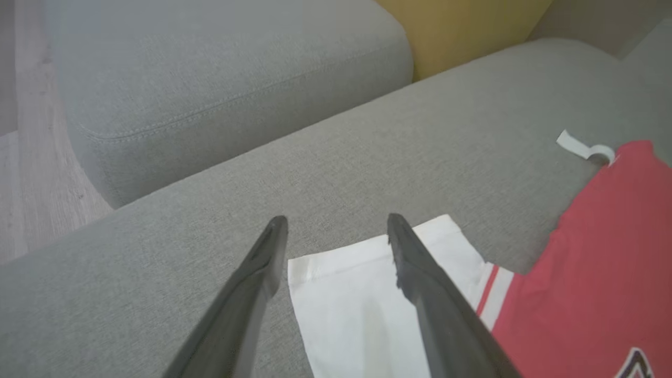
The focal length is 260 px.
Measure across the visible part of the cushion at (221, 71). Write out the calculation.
Actual size ≈ 52.3 cm
Opposite edges: (65, 107), (402, 30)
Size in pixels = √((402 - 65)² + (107 - 30)²) = 346 px
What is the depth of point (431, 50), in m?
0.50
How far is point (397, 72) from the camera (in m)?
0.47
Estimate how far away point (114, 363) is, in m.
0.15
